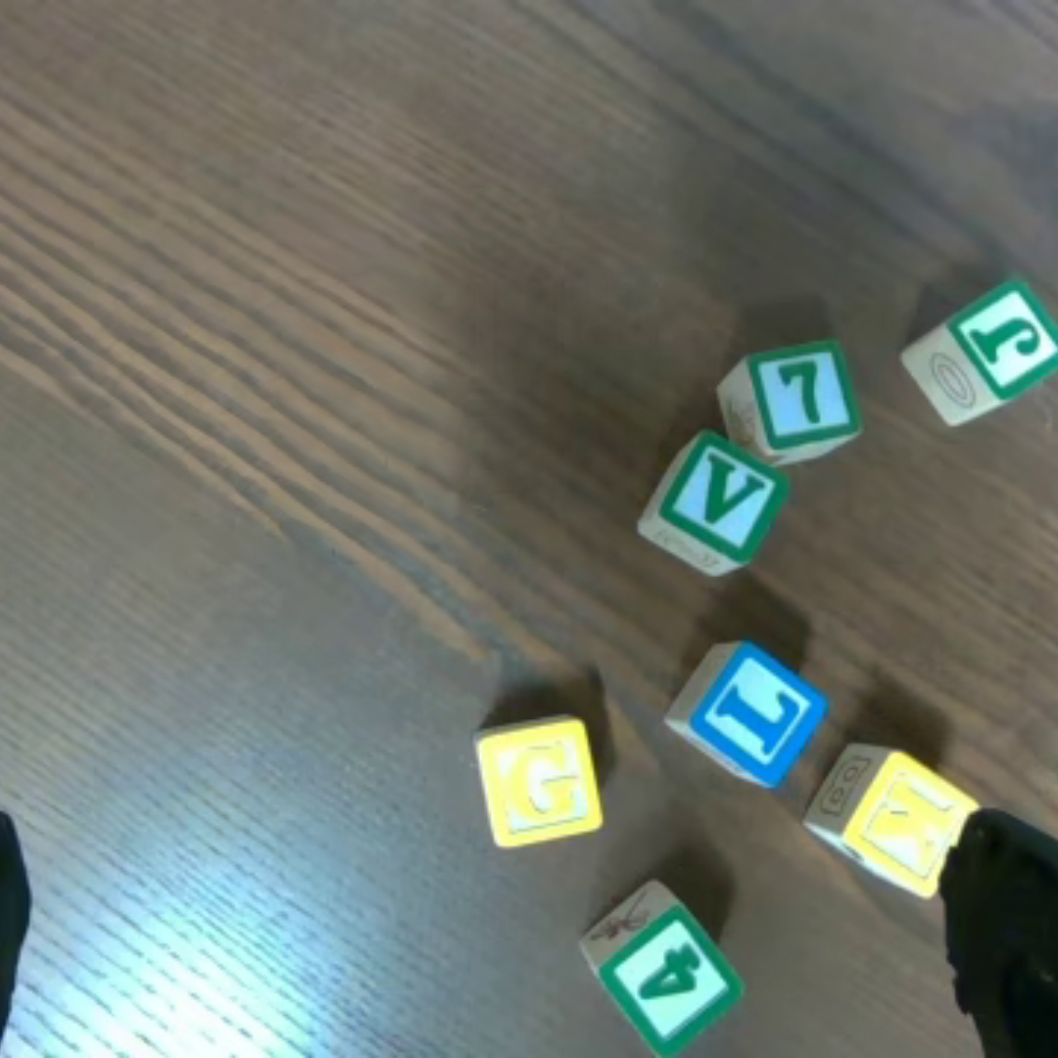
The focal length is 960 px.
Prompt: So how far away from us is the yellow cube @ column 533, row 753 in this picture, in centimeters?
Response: That's 26.3 cm.

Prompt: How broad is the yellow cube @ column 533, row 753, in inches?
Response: I'd say 1.2 in.

